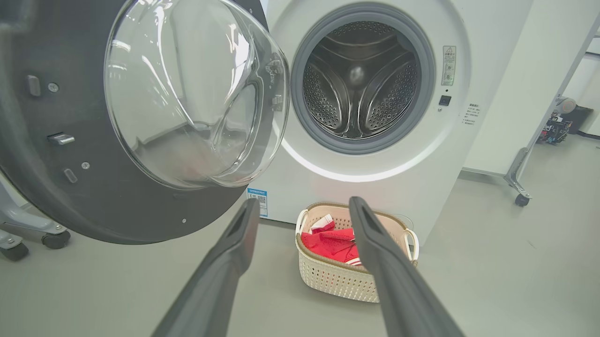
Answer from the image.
From the viewpoint of this photo, the round perforated steel drum seen at column 361, row 89 is 86 centimeters away.
From the viewpoint of this photo, the point at column 132, row 289 is 45 centimeters away.
From the viewpoint of this photo, the point at column 525, row 241 is 85 centimeters away.
